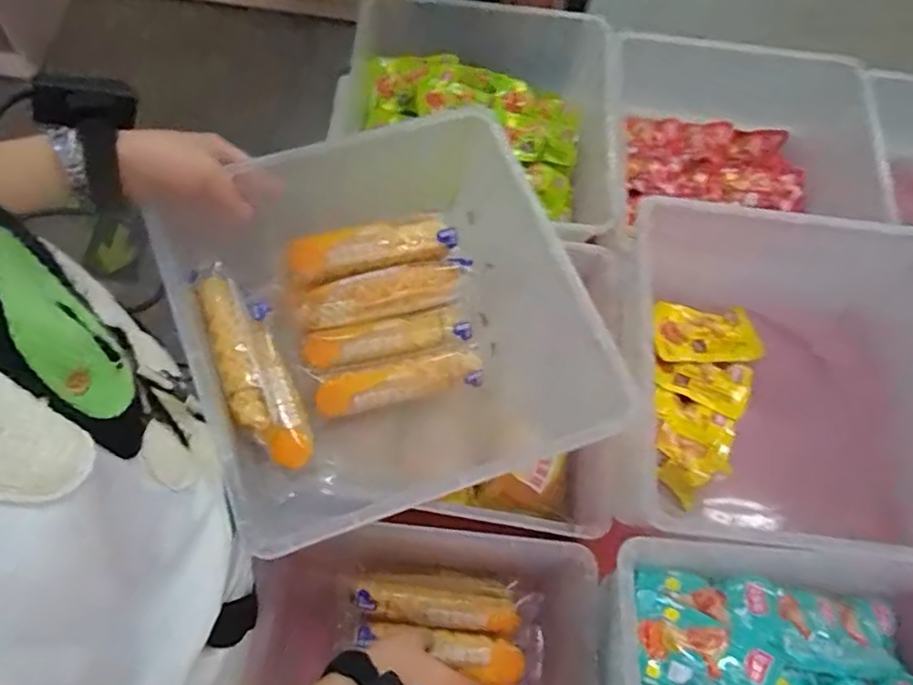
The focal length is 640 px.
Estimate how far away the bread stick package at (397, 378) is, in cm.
57.0
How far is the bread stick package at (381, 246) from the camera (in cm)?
57.4
